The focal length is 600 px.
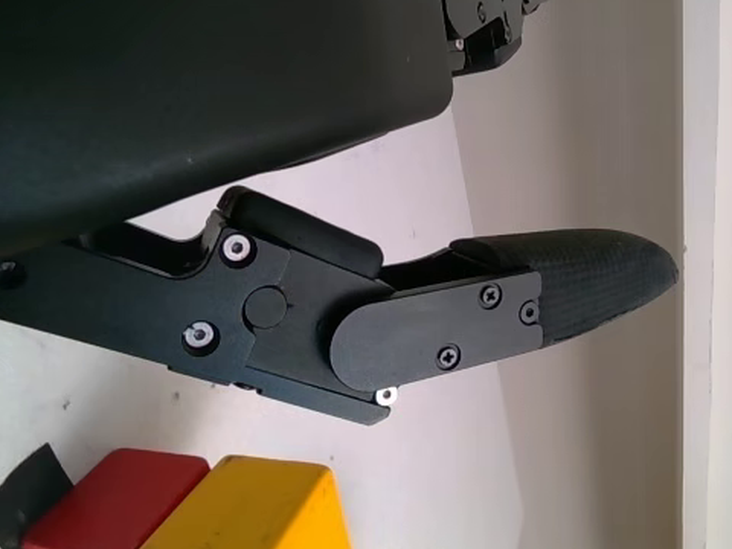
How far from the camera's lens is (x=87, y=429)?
0.711 feet

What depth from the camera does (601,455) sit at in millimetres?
692

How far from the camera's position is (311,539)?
181 mm

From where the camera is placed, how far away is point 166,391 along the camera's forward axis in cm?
25.6

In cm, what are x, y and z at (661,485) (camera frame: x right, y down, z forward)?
(34.1, 24.4, 68.1)

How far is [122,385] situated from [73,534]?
59mm

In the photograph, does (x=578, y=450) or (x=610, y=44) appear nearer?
(x=610, y=44)

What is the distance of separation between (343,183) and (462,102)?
215 millimetres

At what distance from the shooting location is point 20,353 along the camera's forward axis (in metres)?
0.19

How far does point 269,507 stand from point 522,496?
2.228ft

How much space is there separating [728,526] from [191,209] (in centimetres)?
73.0

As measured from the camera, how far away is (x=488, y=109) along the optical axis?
1.759 feet

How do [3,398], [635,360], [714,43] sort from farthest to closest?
[635,360] → [714,43] → [3,398]

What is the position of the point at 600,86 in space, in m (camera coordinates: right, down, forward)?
(0.199, -0.160, 0.488)

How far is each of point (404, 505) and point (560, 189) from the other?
0.31 metres

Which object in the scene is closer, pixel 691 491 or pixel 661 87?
pixel 661 87

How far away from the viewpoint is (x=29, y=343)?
0.648 ft

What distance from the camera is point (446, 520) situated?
1.884 ft

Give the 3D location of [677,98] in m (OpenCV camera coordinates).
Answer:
(0.256, -0.144, 0.467)

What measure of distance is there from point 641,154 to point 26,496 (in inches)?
19.49

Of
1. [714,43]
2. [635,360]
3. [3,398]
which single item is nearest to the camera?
[3,398]

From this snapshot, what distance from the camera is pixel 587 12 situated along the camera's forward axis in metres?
0.46

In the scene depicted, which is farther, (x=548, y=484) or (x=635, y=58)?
(x=548, y=484)
